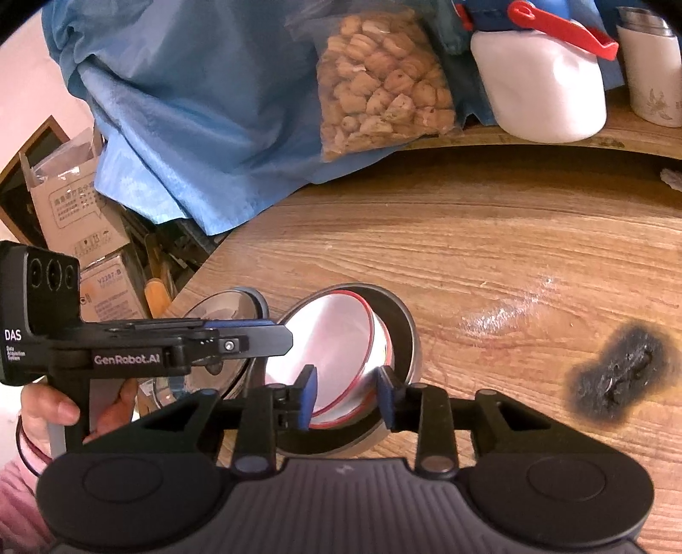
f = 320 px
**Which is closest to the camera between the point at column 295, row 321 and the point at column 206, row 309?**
the point at column 295, row 321

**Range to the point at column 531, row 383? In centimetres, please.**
about 16.8 centimetres

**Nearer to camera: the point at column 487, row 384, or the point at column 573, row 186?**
the point at column 487, row 384

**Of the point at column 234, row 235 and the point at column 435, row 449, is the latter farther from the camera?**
no

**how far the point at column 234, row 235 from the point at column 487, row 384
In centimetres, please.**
about 49.6 centimetres

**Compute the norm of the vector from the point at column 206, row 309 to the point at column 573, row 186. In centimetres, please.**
about 43.3 centimetres

